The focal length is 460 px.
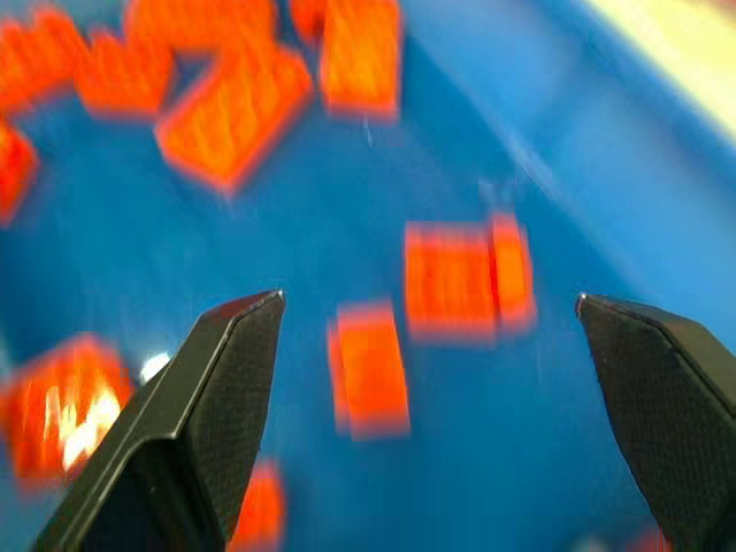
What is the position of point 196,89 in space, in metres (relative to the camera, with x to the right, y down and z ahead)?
(-0.071, -0.080, 0.194)

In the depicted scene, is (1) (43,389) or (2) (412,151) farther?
(2) (412,151)

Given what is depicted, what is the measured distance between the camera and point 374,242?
17.5cm

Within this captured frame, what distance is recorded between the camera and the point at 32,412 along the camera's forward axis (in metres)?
0.132

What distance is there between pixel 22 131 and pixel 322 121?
124 mm

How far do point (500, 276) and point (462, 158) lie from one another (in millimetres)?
54

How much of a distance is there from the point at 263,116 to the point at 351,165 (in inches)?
1.70

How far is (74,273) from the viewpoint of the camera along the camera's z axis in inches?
6.52

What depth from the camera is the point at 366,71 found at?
0.657 feet

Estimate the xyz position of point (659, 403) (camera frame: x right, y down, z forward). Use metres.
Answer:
(0.048, 0.021, 0.072)

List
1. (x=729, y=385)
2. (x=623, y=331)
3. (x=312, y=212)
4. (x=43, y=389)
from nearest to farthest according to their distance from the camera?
1. (x=729, y=385)
2. (x=623, y=331)
3. (x=43, y=389)
4. (x=312, y=212)

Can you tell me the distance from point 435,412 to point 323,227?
0.080 m

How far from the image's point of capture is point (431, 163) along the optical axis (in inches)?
7.45

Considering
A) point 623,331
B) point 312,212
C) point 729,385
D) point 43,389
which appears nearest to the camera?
point 729,385

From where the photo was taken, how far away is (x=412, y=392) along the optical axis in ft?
0.498

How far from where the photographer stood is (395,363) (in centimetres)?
15.4

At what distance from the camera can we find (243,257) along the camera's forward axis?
0.171 m

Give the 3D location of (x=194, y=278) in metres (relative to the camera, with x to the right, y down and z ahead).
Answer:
(-0.062, 0.001, 0.168)

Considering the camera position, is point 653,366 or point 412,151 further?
point 412,151

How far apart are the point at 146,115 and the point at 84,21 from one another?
6.0cm

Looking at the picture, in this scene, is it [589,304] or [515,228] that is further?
[515,228]

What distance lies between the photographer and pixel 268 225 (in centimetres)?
17.6

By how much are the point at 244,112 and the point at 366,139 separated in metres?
0.053
